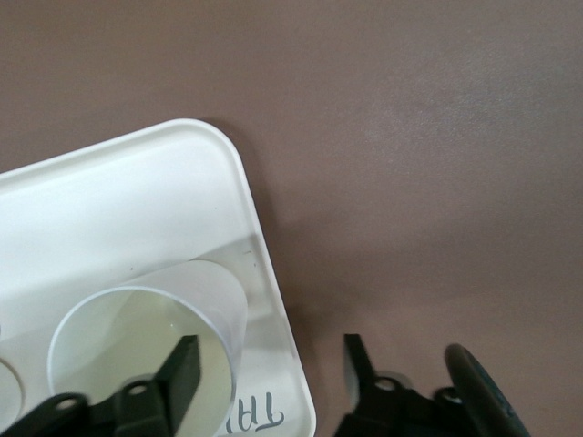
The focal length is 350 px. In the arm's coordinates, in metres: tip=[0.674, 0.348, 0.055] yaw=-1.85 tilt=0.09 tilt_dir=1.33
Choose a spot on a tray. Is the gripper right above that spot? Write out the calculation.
Tray: at (150, 199)
Where the gripper would land: (282, 308)
Offset right in the image: about -0.078 m
Offset up in the image: about 0.066 m
Image right, in the arm's axes = (cos(yaw), sin(yaw)) = (cos(-1.85), sin(-1.85)) = (-0.276, -0.961)
Image up, in the arm's axes = (-sin(yaw), cos(yaw)) = (0.961, -0.276)
Move = offset right * image right + offset up * image up = -0.078 * (-0.276, -0.961) + 0.066 * (0.961, -0.276) = (0.085, 0.057) m
New position = tip + move = (0.674, 0.348) + (0.085, 0.057) = (0.759, 0.405) m
Distance to move = sqrt(0.085^2 + 0.057^2) = 0.102 m
Lined up (within 0.02 m)? 0.102 >= 0.02, so no
